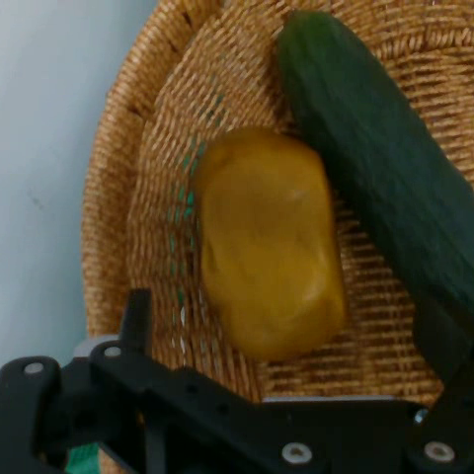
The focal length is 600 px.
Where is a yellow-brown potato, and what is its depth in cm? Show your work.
Location: (271, 243)
Edges: (249, 126), (284, 359)
Span in pixels = √((284 − 249)² + (359 − 126)²) = 236 px
Actual span ≈ 9.0 cm
Depth = focal length × actual span / span in pixels = 600 × 9.0 / 236 = 22.9 cm
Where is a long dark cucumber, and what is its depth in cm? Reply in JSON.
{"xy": [390, 158], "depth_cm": 20.9}
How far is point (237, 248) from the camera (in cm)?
21.3
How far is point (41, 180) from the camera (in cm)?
30.9
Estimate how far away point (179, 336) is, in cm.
24.9
